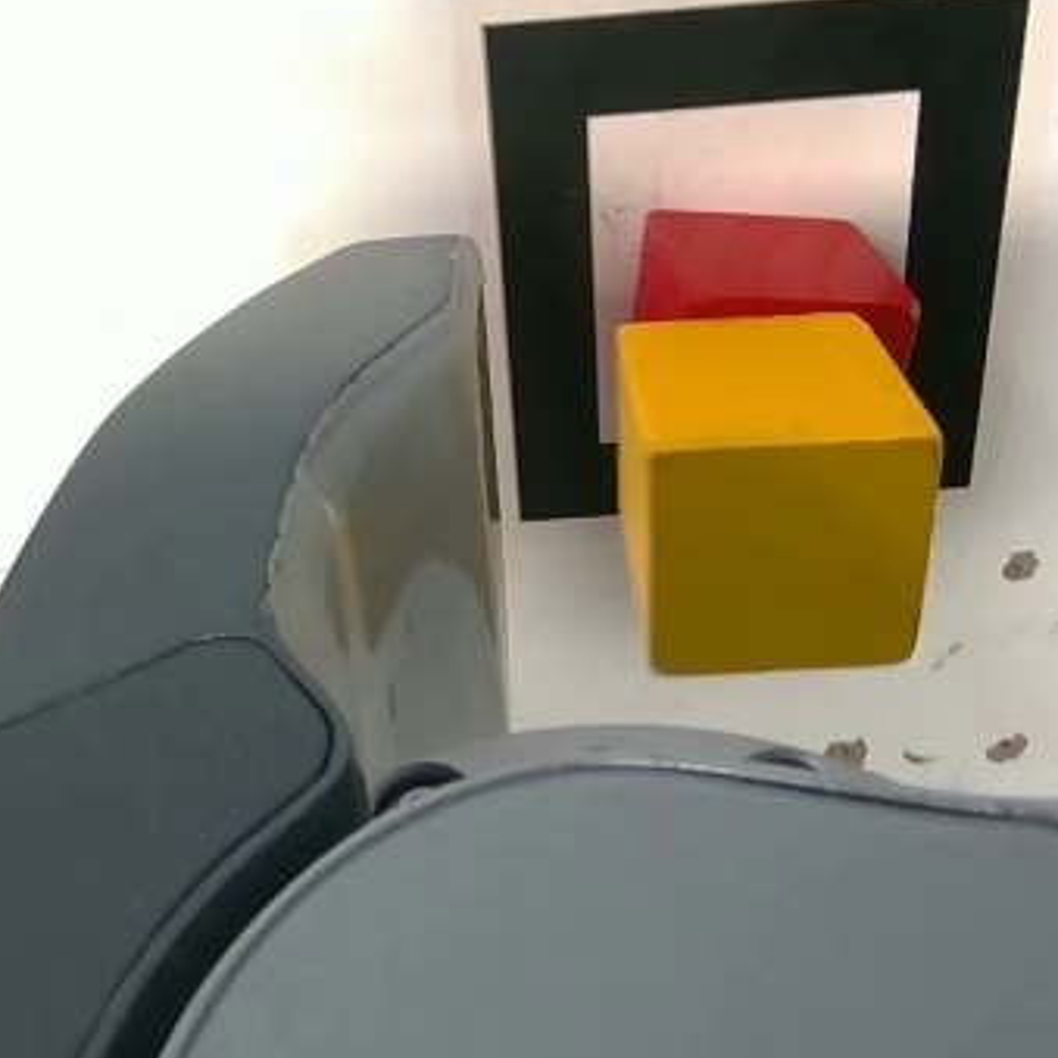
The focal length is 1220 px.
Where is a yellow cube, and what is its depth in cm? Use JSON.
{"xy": [775, 438], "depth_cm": 16.9}
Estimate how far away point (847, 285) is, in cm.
20.4
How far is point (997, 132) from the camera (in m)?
0.226
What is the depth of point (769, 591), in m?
0.178
